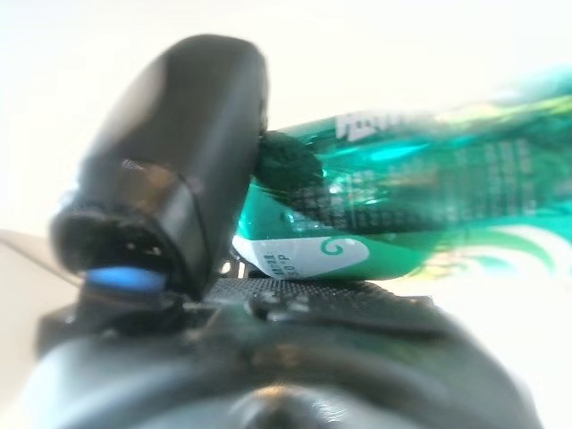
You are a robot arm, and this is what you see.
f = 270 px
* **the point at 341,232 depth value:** 7.5 cm.
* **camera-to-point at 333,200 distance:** 7.4 cm.
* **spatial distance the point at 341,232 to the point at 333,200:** 0.9 cm.
